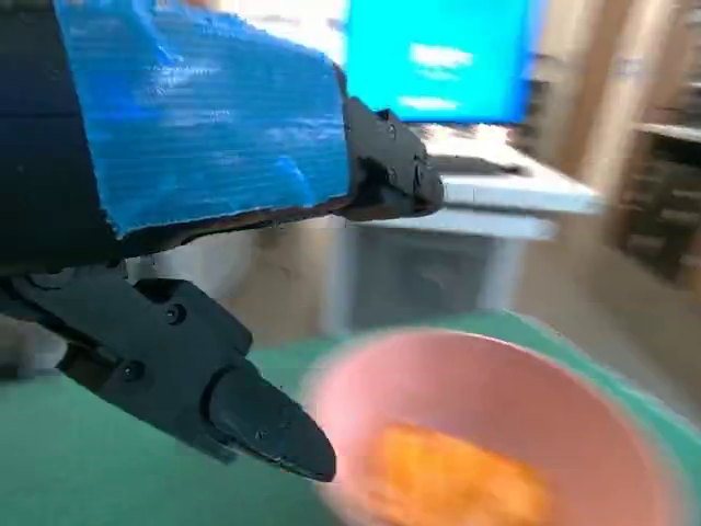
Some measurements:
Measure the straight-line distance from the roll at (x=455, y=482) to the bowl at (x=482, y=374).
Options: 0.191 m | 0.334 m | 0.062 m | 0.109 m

0.109 m

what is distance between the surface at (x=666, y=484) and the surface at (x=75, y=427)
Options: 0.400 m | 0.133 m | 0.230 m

0.400 m

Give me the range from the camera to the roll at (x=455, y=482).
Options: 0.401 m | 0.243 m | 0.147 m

0.243 m

